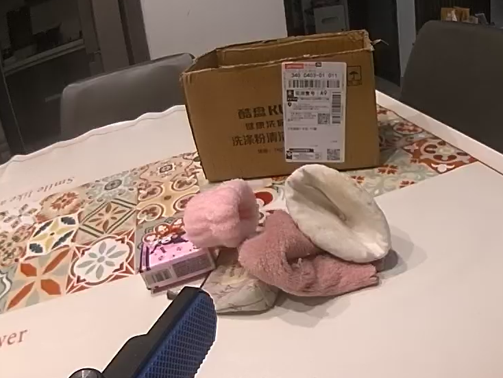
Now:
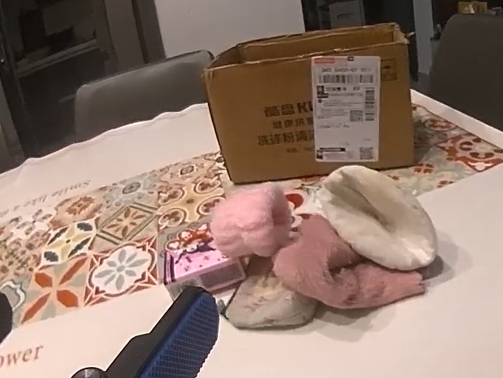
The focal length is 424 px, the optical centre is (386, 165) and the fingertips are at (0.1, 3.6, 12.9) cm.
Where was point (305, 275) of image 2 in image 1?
[266, 264]
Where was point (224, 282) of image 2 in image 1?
[195, 271]
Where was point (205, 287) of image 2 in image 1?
[178, 276]
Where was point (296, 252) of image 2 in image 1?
[259, 243]
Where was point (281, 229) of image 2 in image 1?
[248, 223]
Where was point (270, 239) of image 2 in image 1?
[236, 232]
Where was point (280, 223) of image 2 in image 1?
[247, 217]
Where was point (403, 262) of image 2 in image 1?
[359, 255]
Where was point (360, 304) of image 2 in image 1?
[317, 292]
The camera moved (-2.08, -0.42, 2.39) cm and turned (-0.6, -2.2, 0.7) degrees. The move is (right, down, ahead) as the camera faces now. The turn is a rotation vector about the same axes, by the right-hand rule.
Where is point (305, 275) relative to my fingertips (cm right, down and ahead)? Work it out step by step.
In image 1: (266, 264)
Lens distortion: too large to triangulate
Estimated depth ≈ 27.1 cm
Right of the camera ≈ -5.4 cm
Down from the camera ≈ 7.3 cm
From the fingertips = (right, down, depth) − fingertips = (-5.4, 7.3, 27.1) − (0.1, 3.6, 12.9) = (-5.5, 3.7, 14.2) cm
Between the fingers? no
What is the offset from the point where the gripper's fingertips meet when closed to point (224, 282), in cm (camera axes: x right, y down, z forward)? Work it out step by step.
In image 1: (195, 271)
Lens distortion: too large to triangulate
Estimated depth ≈ 33.0 cm
Right of the camera ≈ -13.7 cm
Down from the camera ≈ 9.9 cm
From the fingertips = (right, down, depth) − fingertips = (-13.7, 9.9, 33.0) − (0.1, 3.6, 12.9) = (-13.8, 6.3, 20.1) cm
Between the fingers? no
